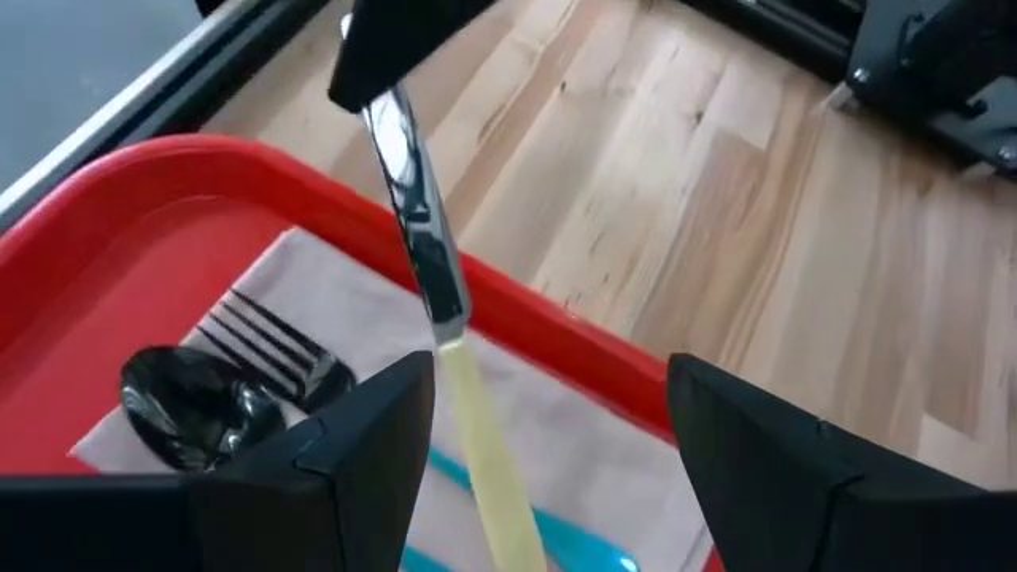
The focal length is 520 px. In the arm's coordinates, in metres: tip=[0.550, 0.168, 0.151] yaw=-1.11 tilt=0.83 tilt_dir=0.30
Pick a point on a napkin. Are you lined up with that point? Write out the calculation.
Napkin: at (606, 477)
Where the gripper would land, going straight down: (483, 468)
Offset right in the image ≈ 0.054 m
Offset up in the image ≈ -0.004 m
Image right, in the arm's axes = (cos(yaw), sin(yaw)) = (cos(-1.11), sin(-1.11)) = (0.445, -0.896)
Image up, in the arm's axes = (-sin(yaw), cos(yaw)) = (0.896, 0.445)
Move = offset right × image right + offset up × image up = 0.054 × (0.445, -0.896) + (-0.004) × (0.896, 0.445) = (0.020, -0.050) m
Target = tip + move = (0.550, 0.168) + (0.020, -0.050) = (0.570, 0.118) m
Length of the move = √(0.020² + (-0.050)²) = 0.054 m
Lined up (within 0.02 m)? 0.054 ≥ 0.02, so no
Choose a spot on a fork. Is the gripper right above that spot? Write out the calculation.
Fork: at (320, 378)
Where the gripper would land, going straight down: (483, 468)
Offset right in the image ≈ -0.072 m
Offset up in the image ≈ 0.032 m
Image right, in the arm's axes = (cos(yaw), sin(yaw)) = (cos(-1.11), sin(-1.11)) = (0.445, -0.896)
Image up, in the arm's axes = (-sin(yaw), cos(yaw)) = (0.896, 0.445)
Move = offset right × image right + offset up × image up = -0.072 × (0.445, -0.896) + 0.032 × (0.896, 0.445) = (-0.003, 0.079) m
Target = tip + move = (0.550, 0.168) + (-0.003, 0.079) = (0.547, 0.247) m
Length of the move = √((-0.003)² + 0.079²) = 0.079 m
Lined up (within 0.02 m)? 0.079 ≥ 0.02, so no
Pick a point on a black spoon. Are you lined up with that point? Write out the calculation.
Black spoon: at (202, 413)
Where the gripper would land, going straight down: (483, 468)
Offset right in the image ≈ -0.109 m
Offset up in the image ≈ 0.012 m
Image right, in the arm's axes = (cos(yaw), sin(yaw)) = (cos(-1.11), sin(-1.11)) = (0.445, -0.896)
Image up, in the arm's axes = (-sin(yaw), cos(yaw)) = (0.896, 0.445)
Move = offset right × image right + offset up × image up = -0.109 × (0.445, -0.896) + 0.012 × (0.896, 0.445) = (-0.038, 0.103) m
Target = tip + move = (0.550, 0.168) + (-0.038, 0.103) = (0.512, 0.271) m
Length of the move = √((-0.038)² + 0.103²) = 0.110 m
Lined up (within 0.02 m)? 0.110 ≥ 0.02, so no
